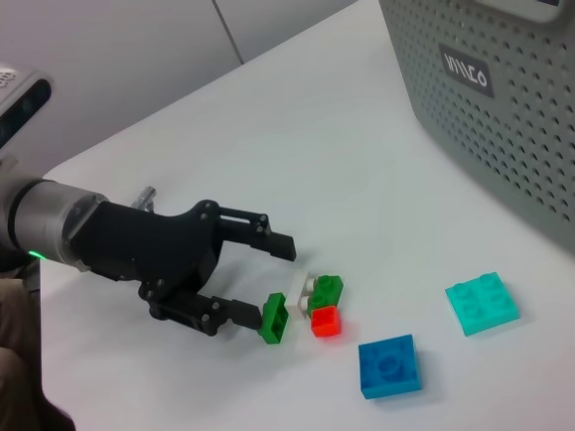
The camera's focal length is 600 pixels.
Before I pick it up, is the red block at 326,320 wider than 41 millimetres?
no
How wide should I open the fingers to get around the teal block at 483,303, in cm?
It's about 3 centimetres across.
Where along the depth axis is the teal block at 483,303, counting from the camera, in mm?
346 millimetres from the camera.
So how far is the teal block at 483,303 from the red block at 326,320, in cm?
They're about 10 centimetres apart.
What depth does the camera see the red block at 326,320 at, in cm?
Its depth is about 38 centimetres.
